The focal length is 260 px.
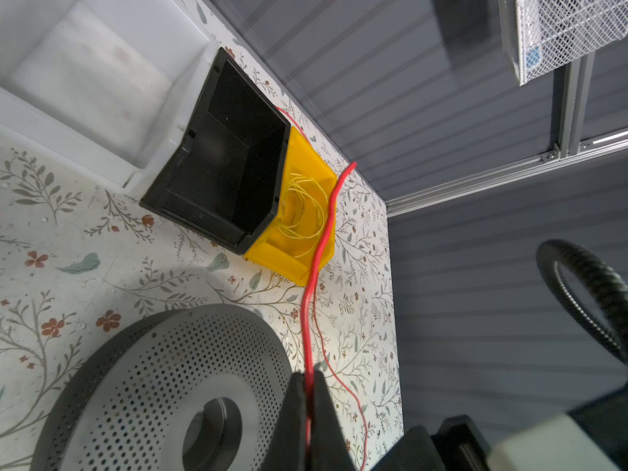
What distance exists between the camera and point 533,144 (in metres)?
0.67

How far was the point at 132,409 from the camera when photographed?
0.559 ft

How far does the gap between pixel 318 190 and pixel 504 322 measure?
0.56 m

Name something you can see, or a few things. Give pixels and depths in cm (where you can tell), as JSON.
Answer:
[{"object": "yellow bin", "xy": [283, 265], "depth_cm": 36.0}, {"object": "black bin", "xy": [190, 191]}, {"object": "thin bright red cable", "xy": [332, 208]}]

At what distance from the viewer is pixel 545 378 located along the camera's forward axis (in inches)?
22.43

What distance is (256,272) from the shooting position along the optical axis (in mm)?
367

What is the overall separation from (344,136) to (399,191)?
29.6 centimetres

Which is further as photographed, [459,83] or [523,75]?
[459,83]

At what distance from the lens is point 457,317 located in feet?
2.31

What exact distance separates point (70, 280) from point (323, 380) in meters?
0.23

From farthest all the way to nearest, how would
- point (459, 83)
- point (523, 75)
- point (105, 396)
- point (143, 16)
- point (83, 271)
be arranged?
point (459, 83) > point (523, 75) > point (143, 16) > point (83, 271) > point (105, 396)

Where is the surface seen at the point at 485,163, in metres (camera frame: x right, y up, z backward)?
(0.466, 0.183, -0.736)

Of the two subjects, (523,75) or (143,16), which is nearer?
(143,16)

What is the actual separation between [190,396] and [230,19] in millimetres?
534

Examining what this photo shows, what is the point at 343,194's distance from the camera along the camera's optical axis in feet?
2.08

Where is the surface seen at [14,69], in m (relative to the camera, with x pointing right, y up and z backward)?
(-0.239, 0.124, -0.203)

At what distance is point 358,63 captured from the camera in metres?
0.51

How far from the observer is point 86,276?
8.51 inches
